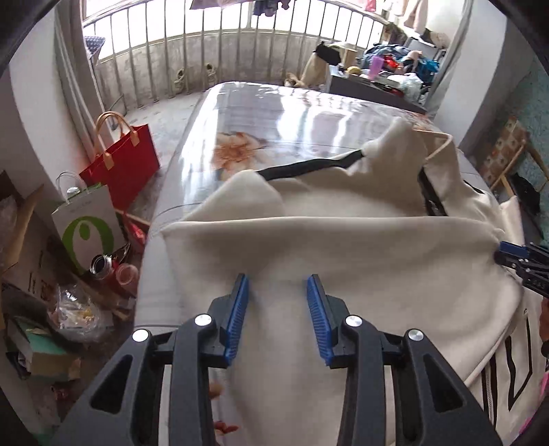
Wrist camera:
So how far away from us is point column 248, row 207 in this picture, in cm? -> 14.6 centimetres or so.
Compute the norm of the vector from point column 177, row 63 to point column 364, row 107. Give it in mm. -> The distance is about 1704 millimetres.
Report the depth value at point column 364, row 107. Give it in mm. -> Depth: 360 millimetres.
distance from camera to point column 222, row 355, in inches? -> Roughly 2.5 inches from the viewpoint.
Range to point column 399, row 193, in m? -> Roughly 0.185 metres from the viewpoint.
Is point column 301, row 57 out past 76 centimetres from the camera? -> yes
